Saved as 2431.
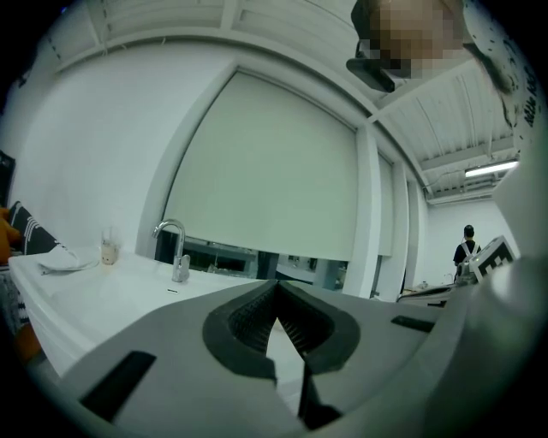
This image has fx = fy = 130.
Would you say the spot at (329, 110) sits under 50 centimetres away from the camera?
No.
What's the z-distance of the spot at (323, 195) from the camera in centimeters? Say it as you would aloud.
One hundred four centimetres.
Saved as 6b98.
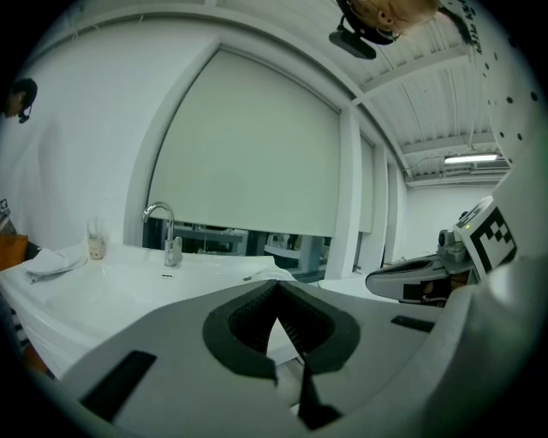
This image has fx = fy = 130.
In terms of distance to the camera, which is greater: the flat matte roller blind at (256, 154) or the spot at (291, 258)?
The spot at (291, 258).
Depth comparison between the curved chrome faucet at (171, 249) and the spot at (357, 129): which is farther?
The spot at (357, 129).
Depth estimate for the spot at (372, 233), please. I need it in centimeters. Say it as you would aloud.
One hundred eighty-three centimetres.
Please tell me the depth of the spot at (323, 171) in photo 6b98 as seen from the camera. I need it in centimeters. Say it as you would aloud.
One hundred seventeen centimetres.
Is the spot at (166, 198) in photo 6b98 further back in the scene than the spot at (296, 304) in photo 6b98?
Yes.
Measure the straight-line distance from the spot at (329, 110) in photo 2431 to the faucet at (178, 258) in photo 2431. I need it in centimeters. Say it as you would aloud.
One hundred ninety-two centimetres.
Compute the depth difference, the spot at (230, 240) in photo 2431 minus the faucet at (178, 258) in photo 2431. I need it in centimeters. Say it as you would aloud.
Thirty-four centimetres.
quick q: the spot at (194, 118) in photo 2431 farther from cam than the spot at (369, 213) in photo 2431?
No.
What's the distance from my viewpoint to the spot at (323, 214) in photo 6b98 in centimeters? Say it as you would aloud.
One hundred nineteen centimetres.
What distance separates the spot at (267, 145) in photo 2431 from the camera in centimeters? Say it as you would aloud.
Ninety centimetres.
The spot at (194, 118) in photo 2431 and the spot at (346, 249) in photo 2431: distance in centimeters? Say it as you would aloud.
One hundred sixty centimetres.
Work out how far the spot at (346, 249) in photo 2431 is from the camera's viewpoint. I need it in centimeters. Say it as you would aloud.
One hundred eleven centimetres.
